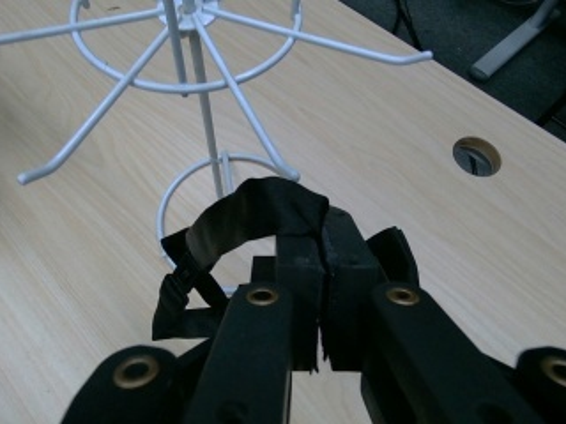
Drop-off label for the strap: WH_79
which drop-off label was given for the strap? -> WH_79
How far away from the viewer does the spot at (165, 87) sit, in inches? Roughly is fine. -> Approximately 6in.
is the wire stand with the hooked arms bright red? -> No, the wire stand is white.
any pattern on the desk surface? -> Yes, it has a light wood grain running across it.
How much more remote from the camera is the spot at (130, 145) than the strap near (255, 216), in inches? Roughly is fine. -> Approximately 11in.
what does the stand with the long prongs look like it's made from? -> Coated metal wire
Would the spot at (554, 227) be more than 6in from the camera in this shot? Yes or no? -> Yes.
